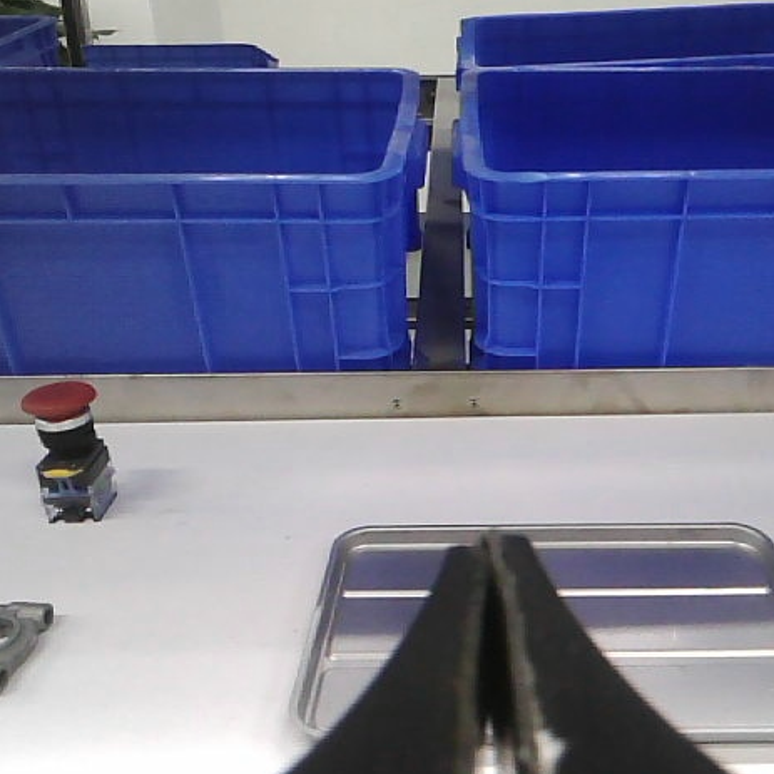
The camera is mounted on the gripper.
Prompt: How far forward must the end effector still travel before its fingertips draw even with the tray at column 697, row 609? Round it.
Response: around 24 centimeters

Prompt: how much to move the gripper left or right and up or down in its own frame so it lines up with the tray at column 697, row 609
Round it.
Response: right 11 centimeters; down 18 centimeters

